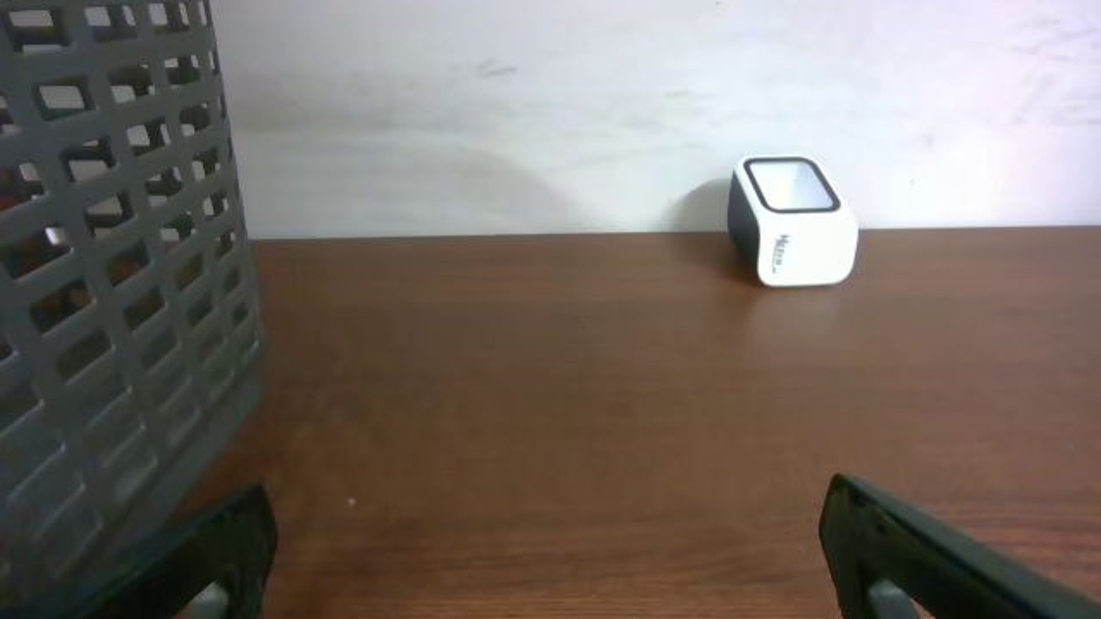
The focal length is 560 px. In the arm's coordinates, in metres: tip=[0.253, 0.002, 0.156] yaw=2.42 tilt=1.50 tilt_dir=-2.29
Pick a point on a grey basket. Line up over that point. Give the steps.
Grey basket: pixel (128, 277)
Going straight down, the gripper lands: below the image
Gap right in the image ≈ -0.190 m
Gap up in the image ≈ 0.155 m
Image right, in the arm's axes = (cos(yaw), sin(yaw)) = (cos(2.42), sin(2.42)) = (-0.751, 0.661)
Image up, in the arm's axes = (-sin(yaw), cos(yaw)) = (-0.661, -0.751)
Move = gap right × image right + gap up × image up = -0.190 × (-0.751, 0.661) + 0.155 × (-0.661, -0.751) = (0.040, -0.242) m
Goal = tip + move = (0.253, 0.002) + (0.040, -0.242) = (0.293, -0.240) m
Length of the move = √(0.040² + (-0.242)²) = 0.245 m
Already lined up (within 0.02 m)? 0.245 ≥ 0.02, so no
